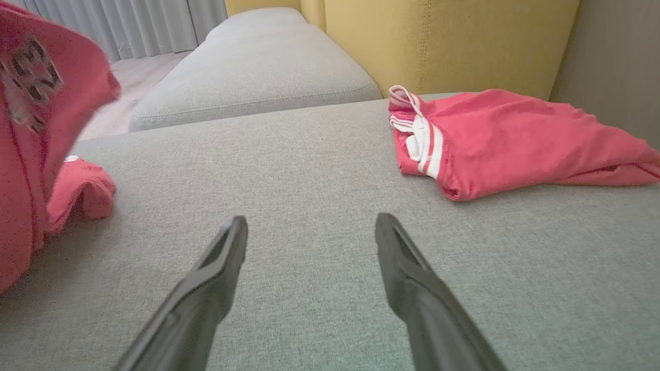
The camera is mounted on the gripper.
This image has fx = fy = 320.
> Distance of the garment at (23, 136) from the lens? Answer in a sentence.
The garment at (23, 136) sits about 17.6 centimeters away.
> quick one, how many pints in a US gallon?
There are 8 US pints in a US gallon.
> Seen from the camera, which is farther off, the surface at (195, 39) or the spot at (441, 6)? Answer in a sentence.
The surface at (195, 39) is further.
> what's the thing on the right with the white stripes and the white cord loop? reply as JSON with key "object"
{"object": "folded garment"}
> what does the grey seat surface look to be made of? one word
Fabric
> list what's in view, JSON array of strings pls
["sofa", "red clothes", "gripper fingers", "curtain", "floor"]
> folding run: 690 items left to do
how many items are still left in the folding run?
There are 690 items left in the folding run.
